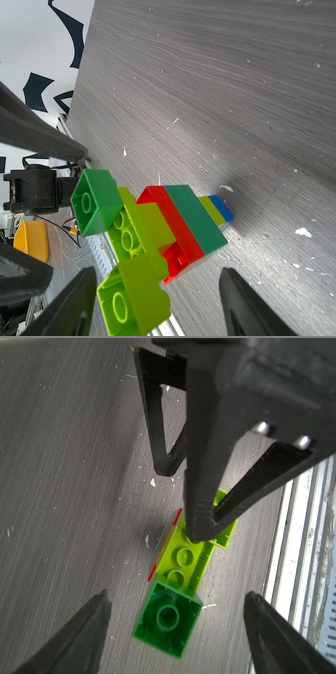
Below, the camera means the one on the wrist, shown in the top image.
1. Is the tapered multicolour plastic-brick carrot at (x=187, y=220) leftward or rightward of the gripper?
Right.
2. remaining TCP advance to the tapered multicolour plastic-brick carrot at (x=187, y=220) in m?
0.055 meters.
